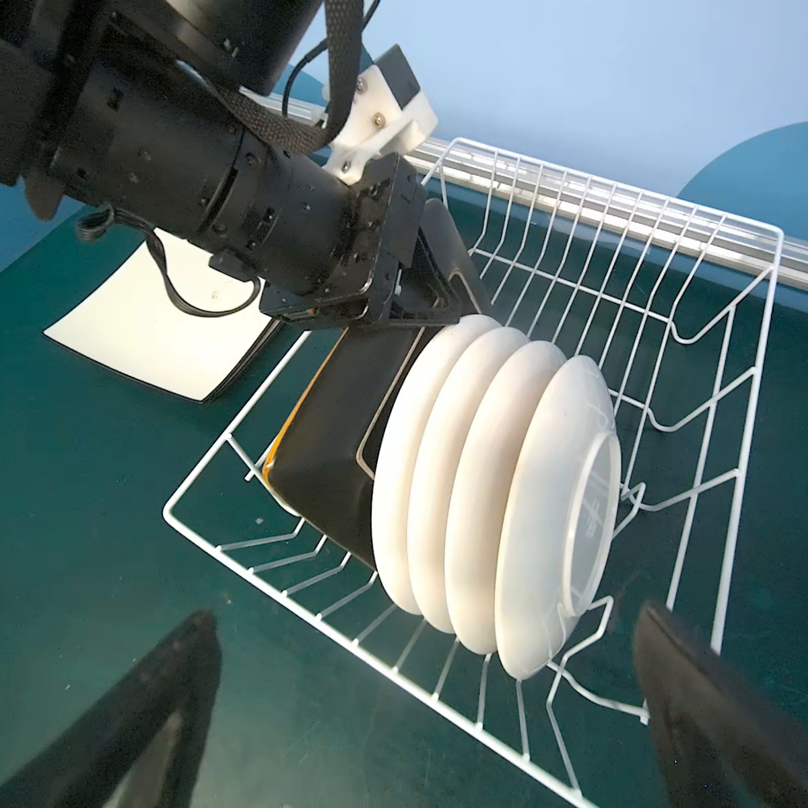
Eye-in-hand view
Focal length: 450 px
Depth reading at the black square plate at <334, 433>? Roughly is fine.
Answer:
9 inches
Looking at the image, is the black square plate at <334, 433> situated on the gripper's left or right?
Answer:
left
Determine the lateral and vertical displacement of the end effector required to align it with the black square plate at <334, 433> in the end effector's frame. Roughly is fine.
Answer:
2 inches left / 2 inches down
